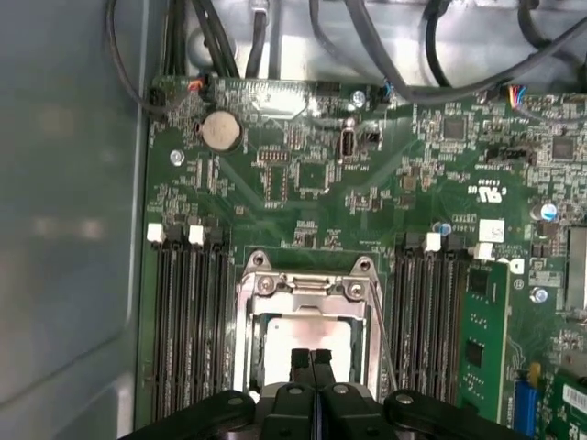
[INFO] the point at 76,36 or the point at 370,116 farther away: The point at 370,116.
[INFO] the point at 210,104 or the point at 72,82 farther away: The point at 210,104.
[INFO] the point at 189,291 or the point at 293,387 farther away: The point at 189,291.
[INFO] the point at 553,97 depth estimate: 191 millimetres.
